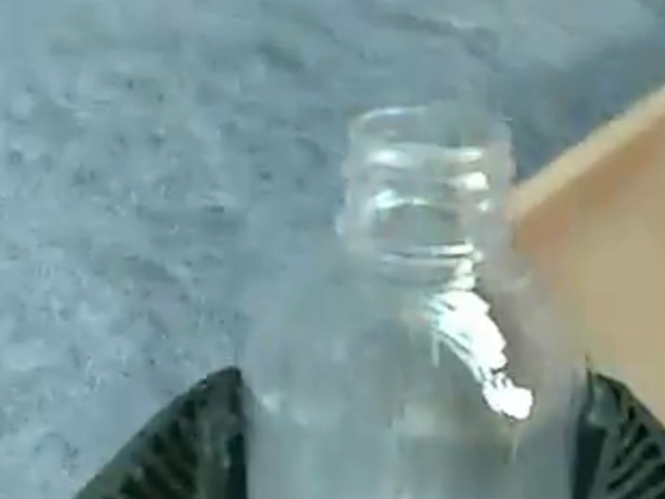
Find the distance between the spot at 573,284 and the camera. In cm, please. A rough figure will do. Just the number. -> 24
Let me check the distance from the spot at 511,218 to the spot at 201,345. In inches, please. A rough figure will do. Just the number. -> 3
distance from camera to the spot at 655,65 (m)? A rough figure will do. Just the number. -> 0.26
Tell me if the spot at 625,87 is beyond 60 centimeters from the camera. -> No.
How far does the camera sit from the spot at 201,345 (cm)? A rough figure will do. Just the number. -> 23
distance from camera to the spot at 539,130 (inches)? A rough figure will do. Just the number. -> 10
